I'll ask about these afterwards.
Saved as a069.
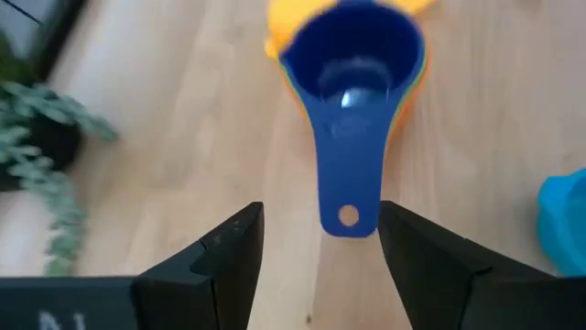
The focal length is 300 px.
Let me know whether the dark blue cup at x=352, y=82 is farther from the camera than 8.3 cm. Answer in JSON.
{"value": true}
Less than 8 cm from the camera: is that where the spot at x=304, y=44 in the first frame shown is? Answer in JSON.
{"value": false}
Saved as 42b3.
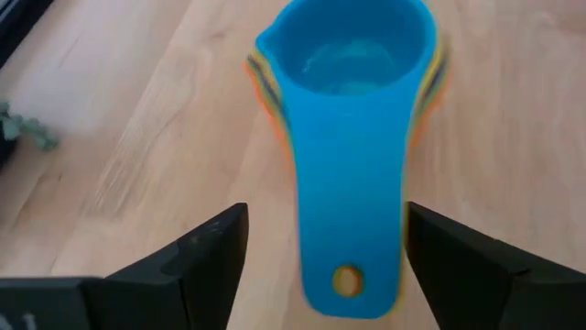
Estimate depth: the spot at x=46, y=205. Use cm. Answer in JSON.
{"value_cm": 18.8}
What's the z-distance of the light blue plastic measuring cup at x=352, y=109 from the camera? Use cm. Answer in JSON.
{"value_cm": 9.9}
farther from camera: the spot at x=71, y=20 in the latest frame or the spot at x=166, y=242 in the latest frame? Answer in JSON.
{"value": "spot at x=71, y=20 in the latest frame"}
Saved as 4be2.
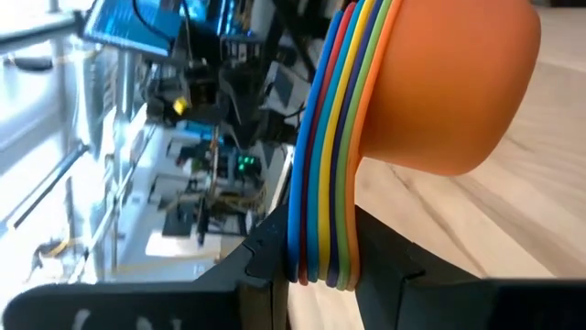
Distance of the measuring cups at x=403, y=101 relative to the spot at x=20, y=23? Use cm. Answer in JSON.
{"value_cm": 359.6}
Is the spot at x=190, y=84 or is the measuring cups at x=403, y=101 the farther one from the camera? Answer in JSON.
{"value": "spot at x=190, y=84"}
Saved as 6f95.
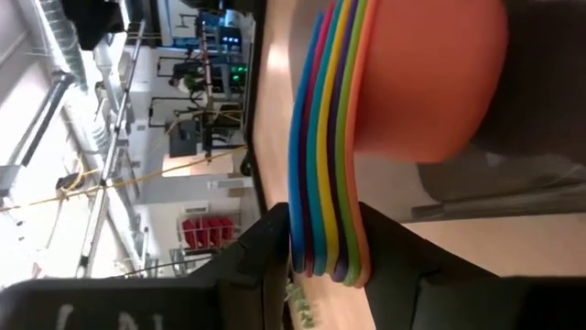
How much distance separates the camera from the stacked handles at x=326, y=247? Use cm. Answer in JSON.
{"value_cm": 8.5}
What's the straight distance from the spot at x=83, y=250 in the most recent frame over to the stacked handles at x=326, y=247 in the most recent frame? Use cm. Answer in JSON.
{"value_cm": 480.7}
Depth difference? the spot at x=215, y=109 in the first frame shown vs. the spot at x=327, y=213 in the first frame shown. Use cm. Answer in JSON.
{"value_cm": 9.6}
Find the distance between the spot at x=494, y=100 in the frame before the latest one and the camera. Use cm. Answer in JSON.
{"value_cm": 8.5}
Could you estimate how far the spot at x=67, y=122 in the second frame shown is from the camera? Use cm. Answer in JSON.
{"value_cm": 21.5}
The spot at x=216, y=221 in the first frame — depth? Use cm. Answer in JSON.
{"value_cm": 20.9}
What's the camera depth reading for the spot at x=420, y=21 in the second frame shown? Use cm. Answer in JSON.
{"value_cm": 11.4}
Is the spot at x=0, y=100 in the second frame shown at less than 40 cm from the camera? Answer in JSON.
{"value": true}
